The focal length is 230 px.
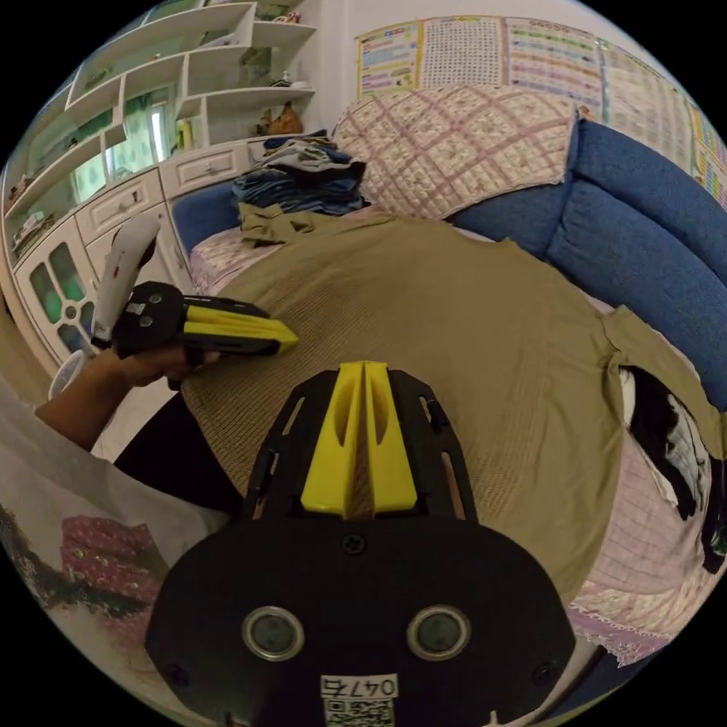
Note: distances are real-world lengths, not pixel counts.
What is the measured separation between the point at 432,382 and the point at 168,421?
57.1 centimetres

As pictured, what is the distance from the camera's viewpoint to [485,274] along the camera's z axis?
0.76 metres

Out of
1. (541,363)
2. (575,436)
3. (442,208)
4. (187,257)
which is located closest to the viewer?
(575,436)

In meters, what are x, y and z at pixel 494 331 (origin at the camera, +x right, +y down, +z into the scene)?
(0.339, -0.084, 0.546)

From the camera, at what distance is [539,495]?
0.915 ft

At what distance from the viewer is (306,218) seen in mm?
1140

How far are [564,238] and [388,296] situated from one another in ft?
3.18

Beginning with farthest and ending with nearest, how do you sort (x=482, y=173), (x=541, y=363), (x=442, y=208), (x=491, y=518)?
(x=442, y=208) > (x=482, y=173) > (x=541, y=363) > (x=491, y=518)

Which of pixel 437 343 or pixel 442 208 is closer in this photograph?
pixel 437 343

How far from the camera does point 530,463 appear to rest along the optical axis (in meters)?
0.31

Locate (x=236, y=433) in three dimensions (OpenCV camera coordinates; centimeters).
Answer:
(-21.9, 11.8, 35.8)

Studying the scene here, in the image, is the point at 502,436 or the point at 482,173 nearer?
the point at 502,436

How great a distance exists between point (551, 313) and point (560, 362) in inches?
9.71

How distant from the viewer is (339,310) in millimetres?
606

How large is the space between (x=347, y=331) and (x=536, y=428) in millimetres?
453

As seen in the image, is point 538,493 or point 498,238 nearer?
point 538,493

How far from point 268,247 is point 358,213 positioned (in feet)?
2.02

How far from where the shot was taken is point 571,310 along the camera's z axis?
63.1cm

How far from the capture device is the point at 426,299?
649mm

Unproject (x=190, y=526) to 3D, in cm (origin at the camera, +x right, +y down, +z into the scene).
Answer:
(-35.3, 32.2, 32.4)

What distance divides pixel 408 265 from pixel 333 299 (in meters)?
0.35

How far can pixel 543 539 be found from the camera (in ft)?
0.79

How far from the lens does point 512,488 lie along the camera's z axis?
0.944 feet
